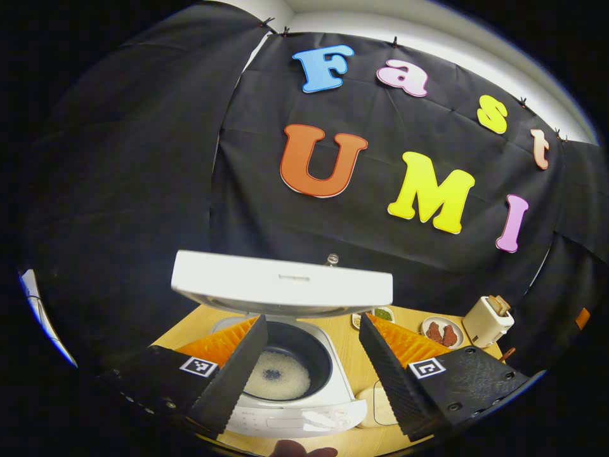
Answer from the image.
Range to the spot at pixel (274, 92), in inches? Estimated at 25 in.
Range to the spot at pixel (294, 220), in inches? Estimated at 30 in.
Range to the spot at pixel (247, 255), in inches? Estimated at 33 in.
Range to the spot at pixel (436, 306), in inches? Estimated at 28 in.
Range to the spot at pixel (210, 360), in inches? Estimated at 3 in.
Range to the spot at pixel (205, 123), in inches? Estimated at 24 in.
